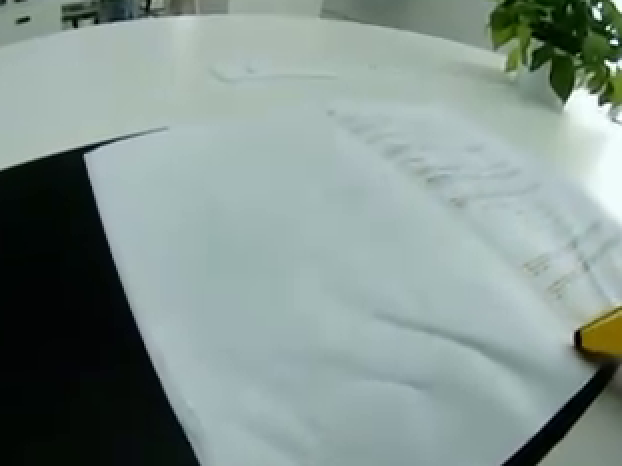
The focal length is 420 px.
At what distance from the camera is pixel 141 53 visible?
54.2cm

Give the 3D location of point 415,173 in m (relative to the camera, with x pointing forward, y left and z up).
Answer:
(0.292, -0.073, 0.044)

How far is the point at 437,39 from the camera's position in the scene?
1256 millimetres

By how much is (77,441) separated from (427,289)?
6.43 inches

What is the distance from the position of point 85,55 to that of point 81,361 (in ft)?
1.891

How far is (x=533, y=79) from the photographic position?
2.535 feet

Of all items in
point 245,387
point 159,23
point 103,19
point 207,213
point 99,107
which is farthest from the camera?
point 103,19

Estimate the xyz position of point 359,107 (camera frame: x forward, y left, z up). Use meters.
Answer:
(0.394, -0.045, 0.123)

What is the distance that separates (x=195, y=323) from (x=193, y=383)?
0.029 meters

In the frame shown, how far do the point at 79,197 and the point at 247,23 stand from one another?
2.454 ft

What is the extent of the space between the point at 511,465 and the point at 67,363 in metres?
0.178

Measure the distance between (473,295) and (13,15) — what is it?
7.866 ft

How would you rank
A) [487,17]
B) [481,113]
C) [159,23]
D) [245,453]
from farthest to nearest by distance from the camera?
[487,17] → [159,23] → [481,113] → [245,453]

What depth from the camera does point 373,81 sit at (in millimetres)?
535

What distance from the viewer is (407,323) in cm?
17.6

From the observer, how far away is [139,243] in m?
0.198

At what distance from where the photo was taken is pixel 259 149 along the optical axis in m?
0.292

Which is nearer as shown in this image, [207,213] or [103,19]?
[207,213]

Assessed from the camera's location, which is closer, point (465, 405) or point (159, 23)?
point (465, 405)

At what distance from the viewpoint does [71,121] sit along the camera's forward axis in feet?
1.062

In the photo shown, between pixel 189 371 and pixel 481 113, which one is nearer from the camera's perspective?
pixel 189 371

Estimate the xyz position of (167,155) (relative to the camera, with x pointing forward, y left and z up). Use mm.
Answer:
(276, 98, 56)

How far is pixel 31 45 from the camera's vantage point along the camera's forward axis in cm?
65.2
